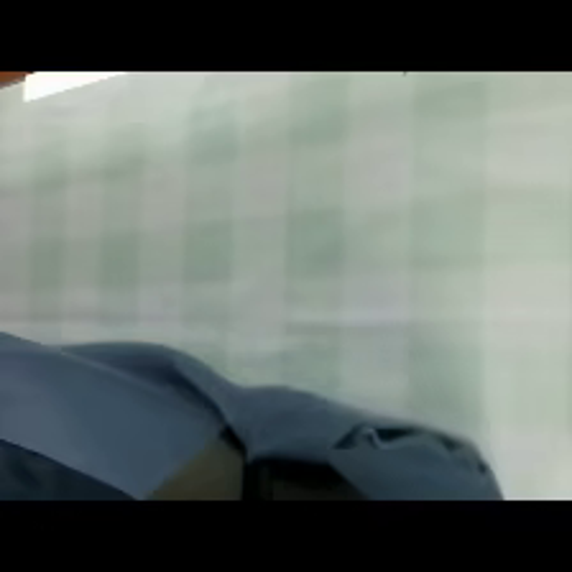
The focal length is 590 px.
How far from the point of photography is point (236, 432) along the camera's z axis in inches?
6.98

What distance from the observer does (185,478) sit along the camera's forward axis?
14.1 cm

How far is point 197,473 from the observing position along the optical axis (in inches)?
5.65

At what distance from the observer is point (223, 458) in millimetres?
154

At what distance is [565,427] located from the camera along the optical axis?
0.933 feet
